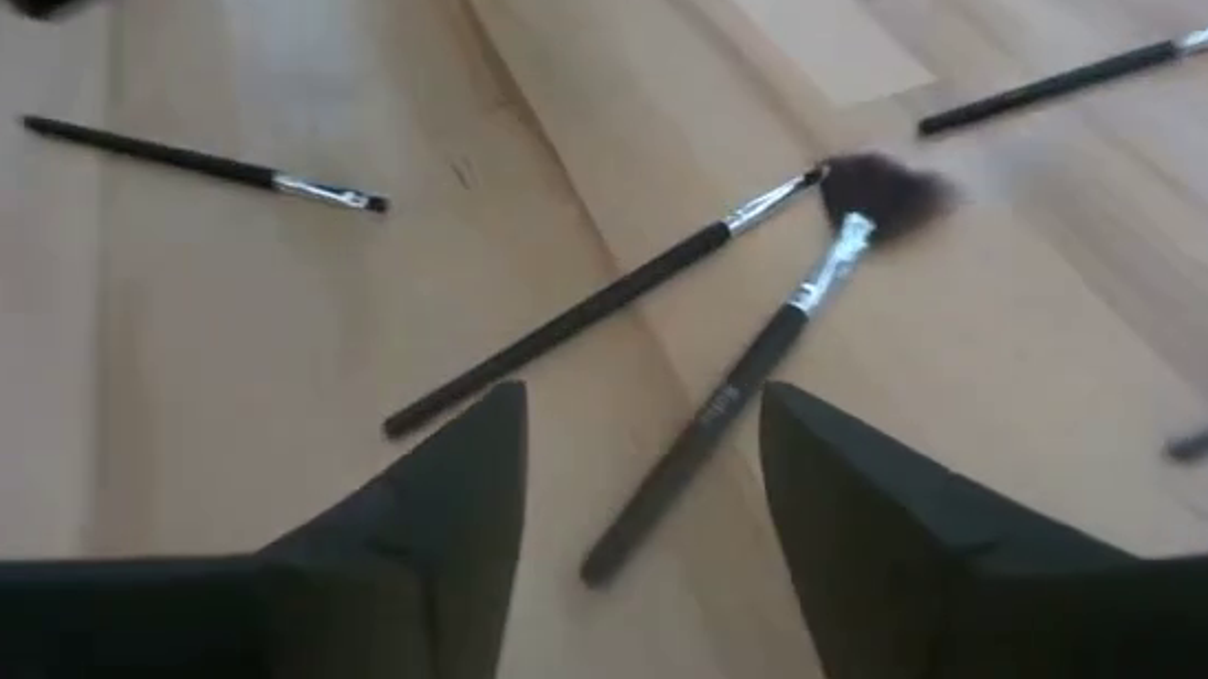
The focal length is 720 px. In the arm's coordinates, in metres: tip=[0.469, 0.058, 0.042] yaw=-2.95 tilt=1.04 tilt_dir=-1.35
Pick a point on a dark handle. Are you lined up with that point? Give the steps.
Dark handle: pixel (664, 483)
Where the gripper would land if it went straight down: (646, 537)
Error right in the image ≈ 0.004 m
Error up in the image ≈ 0.011 m
Image right, in the arm's axes = (cos(yaw), sin(yaw)) = (cos(-2.95), sin(-2.95)) = (-0.982, -0.190)
Image up, in the arm's axes = (-sin(yaw), cos(yaw)) = (0.190, -0.982)
Move = error right * image right + error up * image up = 0.004 * (-0.982, -0.190) + 0.011 * (0.190, -0.982) = (-0.002, -0.012) m
Goal = tip + move = (0.469, 0.058) + (-0.002, -0.012) = (0.467, 0.046) m
Length of the move = sqrt((-0.002)^2 + (-0.012)^2) = 0.012 m
Lined up (within 0.02 m)? 0.012 < 0.02, so yes
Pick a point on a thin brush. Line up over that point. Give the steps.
Thin brush: pixel (708, 241)
Where the gripper would land if it went straight down: (646, 537)
Error right in the image ≈ 0.022 m
Error up in the image ≈ 0.081 m
Image right, in the arm's axes = (cos(yaw), sin(yaw)) = (cos(-2.95), sin(-2.95)) = (-0.982, -0.190)
Image up, in the arm's axes = (-sin(yaw), cos(yaw)) = (0.190, -0.982)
Move = error right * image right + error up * image up = 0.022 * (-0.982, -0.190) + 0.081 * (0.190, -0.982) = (-0.006, -0.084) m
Goal = tip + move = (0.469, 0.058) + (-0.006, -0.084) = (0.463, -0.026) m
Length of the move = sqrt((-0.006)^2 + (-0.084)^2) = 0.084 m
Already lined up (within 0.02 m)? 0.084 >= 0.02, so no
